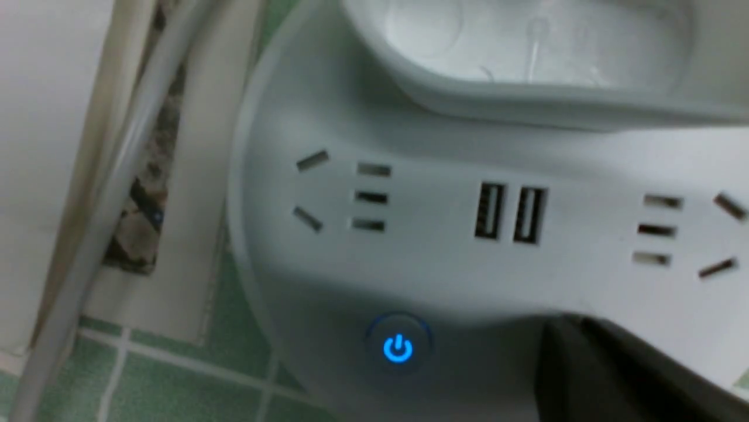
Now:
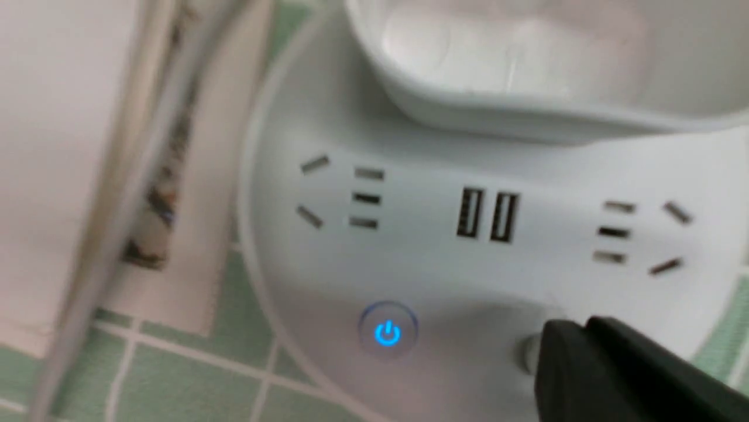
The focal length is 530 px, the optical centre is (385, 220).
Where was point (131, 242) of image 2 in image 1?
[114, 242]
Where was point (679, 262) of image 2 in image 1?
[733, 263]
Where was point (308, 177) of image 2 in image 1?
[305, 174]
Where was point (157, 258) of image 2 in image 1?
[144, 262]
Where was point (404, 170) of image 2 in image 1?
[414, 165]
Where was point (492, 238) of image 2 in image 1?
[516, 239]
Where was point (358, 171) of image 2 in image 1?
[361, 167]
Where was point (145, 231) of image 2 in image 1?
[131, 234]
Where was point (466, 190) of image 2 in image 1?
[484, 185]
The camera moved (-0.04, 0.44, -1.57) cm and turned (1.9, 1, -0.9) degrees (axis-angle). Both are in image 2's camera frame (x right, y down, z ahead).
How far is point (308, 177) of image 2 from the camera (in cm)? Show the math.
In image 1: (305, 174)
Lens distortion: small
With the camera's turn undone = (305, 174) rotated by (-1.9, -1, 0.9) degrees = (296, 190)
Shift in y = 190 − 177 = 13 px
Pixels from centre = 190 − 220 = -30 px
Depth = (focal length × move down − pixels from centre × move ahead) / shift = (530 × 0.44 − (-30) × (-1.57)) / 13 = (233.2 − 47.1) / 13 = 186.1 / 13 = 14.3 cm
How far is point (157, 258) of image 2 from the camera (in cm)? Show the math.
In image 1: (144, 262)
Lens distortion: small
With the camera's turn undone = (144, 262) rotated by (-1.9, -1, 0.9) degrees = (131, 276)
Shift in x = 131 − 157 = -26 px
Pixels from centre = 131 − 385 = -254 px
Depth = (focal length × move right − pixels from centre × move ahead) / shift = (530 × (-0.04) − (-254) × (-1.57)) / (-26) = (-21.2 − 398.78) / (-26) = -419.98 / (-26) = 16.2 cm
